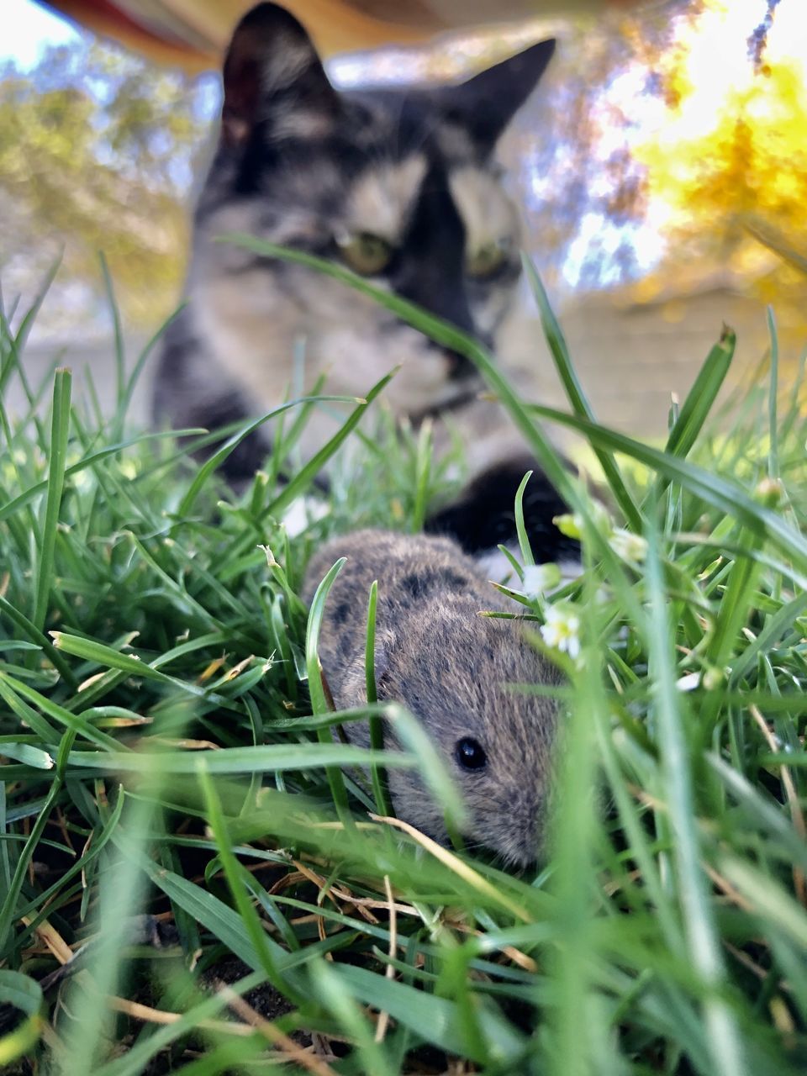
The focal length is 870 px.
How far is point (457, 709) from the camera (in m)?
0.11
